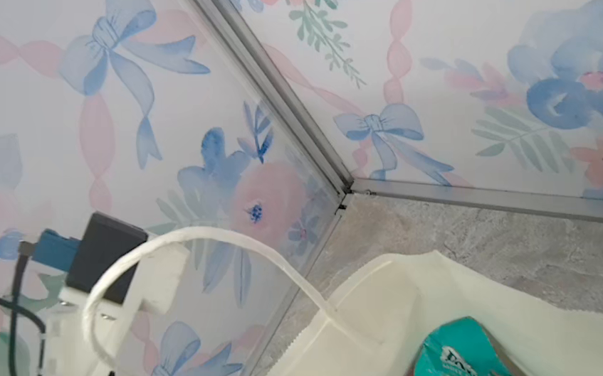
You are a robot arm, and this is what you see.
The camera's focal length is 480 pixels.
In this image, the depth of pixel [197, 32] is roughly 631 millimetres.
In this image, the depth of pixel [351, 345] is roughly 261 millimetres.
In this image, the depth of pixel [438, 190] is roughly 662 millimetres.
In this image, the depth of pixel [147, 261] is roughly 193 millimetres.
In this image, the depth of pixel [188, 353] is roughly 643 millimetres.
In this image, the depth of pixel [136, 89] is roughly 580 millimetres.
